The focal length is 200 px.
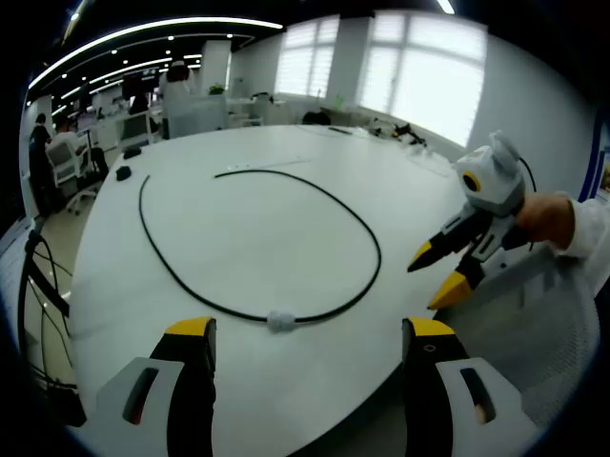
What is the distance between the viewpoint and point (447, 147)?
180.6cm

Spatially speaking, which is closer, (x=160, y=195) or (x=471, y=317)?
(x=471, y=317)

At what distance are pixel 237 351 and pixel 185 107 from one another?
1434mm

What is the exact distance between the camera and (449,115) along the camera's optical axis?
1.630m

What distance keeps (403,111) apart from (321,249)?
2586mm

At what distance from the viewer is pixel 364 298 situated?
274 millimetres

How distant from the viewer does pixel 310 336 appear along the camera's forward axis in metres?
0.220

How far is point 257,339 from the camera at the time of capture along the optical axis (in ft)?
0.675

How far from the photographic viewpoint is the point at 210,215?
0.369 meters

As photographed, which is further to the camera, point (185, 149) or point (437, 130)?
point (437, 130)

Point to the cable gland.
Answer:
(281,321)

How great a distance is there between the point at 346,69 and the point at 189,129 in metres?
2.576

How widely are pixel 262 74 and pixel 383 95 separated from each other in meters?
3.235

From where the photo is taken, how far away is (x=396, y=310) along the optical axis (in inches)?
10.27

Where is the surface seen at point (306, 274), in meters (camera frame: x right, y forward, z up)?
(-0.003, 0.295, -0.067)

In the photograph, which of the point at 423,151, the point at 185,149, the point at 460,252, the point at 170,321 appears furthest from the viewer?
the point at 423,151

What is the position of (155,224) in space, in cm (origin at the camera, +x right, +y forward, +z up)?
(-30.5, 32.1, 1.1)

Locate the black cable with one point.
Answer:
[379,254]

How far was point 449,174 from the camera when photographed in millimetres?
1027
